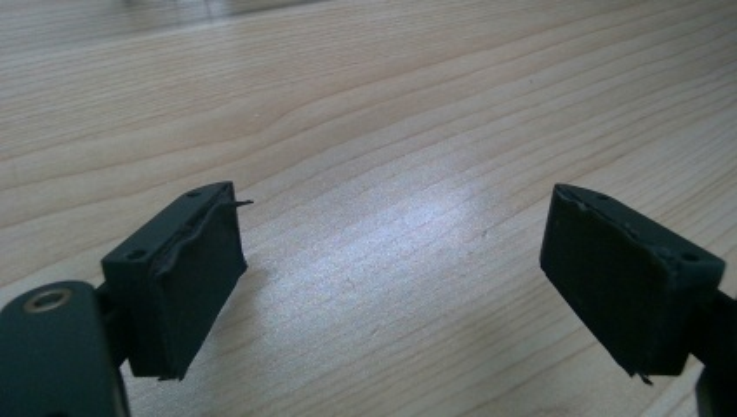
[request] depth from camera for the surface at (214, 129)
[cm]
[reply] ~13.6 cm.
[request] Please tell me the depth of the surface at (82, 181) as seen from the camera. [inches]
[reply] ~4.7 in.
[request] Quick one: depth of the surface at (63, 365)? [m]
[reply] ~0.051 m.
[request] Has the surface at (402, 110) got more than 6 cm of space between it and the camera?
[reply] Yep.
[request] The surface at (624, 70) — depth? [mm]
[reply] ~183 mm.
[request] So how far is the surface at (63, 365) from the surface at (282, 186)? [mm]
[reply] ~84 mm.
